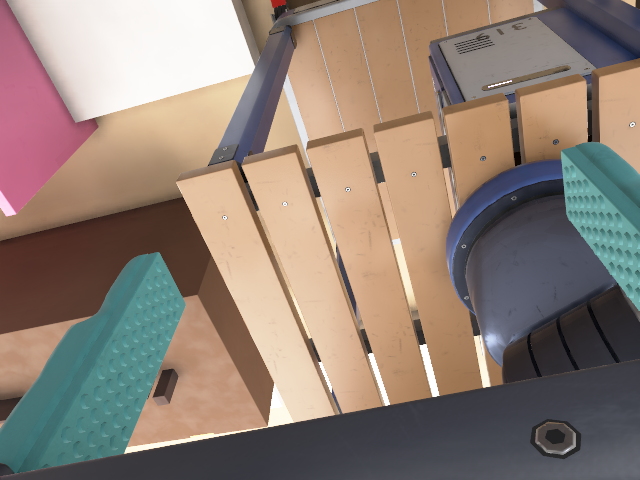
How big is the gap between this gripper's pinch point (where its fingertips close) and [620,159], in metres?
0.07

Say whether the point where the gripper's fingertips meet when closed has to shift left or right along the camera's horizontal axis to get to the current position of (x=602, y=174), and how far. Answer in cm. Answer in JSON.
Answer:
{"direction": "right", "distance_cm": 5.2}

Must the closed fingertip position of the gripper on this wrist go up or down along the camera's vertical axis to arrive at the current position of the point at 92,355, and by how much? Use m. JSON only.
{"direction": "down", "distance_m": 0.027}

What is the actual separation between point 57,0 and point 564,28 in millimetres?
1045

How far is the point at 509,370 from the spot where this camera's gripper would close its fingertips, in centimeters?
32.6

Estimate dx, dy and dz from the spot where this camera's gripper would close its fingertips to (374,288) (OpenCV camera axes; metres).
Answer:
(0.055, 0.059, 0.501)

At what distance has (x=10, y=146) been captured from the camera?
1125 millimetres

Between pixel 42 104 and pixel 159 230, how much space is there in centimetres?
40.2

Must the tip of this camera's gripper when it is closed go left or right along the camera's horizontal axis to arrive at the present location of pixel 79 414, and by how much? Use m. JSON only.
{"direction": "left", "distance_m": 0.057}

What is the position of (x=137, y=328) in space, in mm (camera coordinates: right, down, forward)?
(-45, 22, 137)

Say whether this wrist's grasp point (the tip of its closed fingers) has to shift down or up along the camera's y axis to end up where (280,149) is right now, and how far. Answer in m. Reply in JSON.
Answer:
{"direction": "up", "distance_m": 0.093}

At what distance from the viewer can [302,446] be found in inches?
2.51

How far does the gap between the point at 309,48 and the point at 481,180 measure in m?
0.72

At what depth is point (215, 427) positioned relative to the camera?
140.1cm

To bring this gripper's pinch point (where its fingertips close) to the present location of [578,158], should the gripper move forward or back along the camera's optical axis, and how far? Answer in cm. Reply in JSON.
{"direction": "back", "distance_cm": 2.2}

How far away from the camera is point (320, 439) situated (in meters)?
0.06

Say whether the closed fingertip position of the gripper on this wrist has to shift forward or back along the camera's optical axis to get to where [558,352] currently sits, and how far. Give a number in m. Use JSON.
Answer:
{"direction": "forward", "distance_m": 0.254}

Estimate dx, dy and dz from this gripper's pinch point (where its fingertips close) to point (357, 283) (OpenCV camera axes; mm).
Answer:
(34, 53, 498)

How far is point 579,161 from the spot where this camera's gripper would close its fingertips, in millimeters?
59

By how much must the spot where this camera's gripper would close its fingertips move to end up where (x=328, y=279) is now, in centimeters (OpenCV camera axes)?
(0.0, 4.8, 49.7)
